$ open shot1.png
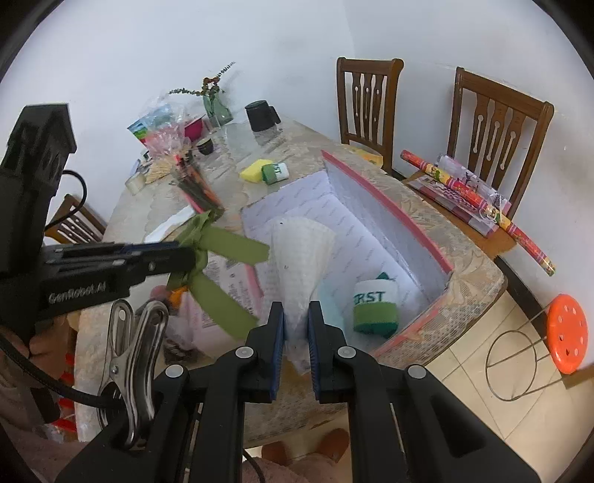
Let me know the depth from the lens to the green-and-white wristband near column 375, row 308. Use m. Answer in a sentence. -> It's 0.205 m away.
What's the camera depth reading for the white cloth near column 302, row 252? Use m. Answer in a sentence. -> It's roughly 0.121 m from the lens.
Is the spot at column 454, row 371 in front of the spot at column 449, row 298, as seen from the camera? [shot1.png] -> nope
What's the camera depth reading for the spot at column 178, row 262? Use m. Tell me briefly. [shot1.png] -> Maybe 0.150 m.
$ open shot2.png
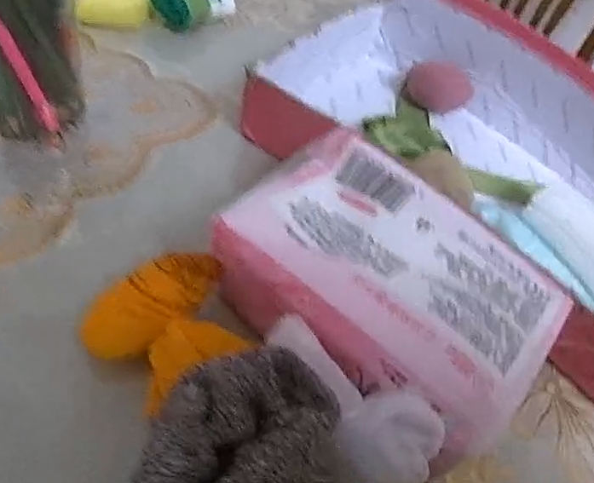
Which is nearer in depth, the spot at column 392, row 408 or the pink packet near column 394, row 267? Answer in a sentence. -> Pretty sure it's the spot at column 392, row 408.
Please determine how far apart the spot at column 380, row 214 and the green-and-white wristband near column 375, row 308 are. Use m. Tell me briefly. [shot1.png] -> Straight line: 0.120 m.
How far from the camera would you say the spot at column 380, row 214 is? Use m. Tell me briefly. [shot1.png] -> Depth: 0.267 m.
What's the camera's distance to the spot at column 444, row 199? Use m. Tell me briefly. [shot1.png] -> 0.679 m, roughly.
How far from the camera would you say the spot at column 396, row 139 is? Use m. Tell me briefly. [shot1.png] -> 1.149 m from the camera.
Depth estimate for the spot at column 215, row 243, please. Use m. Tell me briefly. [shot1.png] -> Roughly 0.182 m from the viewpoint.
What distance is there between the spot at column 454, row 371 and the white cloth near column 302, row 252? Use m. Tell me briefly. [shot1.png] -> Around 1.017 m.
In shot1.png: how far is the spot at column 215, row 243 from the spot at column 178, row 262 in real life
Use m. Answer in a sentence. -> I get 0.039 m.
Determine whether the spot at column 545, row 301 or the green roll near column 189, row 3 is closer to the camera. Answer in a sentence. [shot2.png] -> It looks like the spot at column 545, row 301 is nearer.
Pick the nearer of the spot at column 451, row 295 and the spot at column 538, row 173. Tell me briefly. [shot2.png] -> The spot at column 451, row 295.
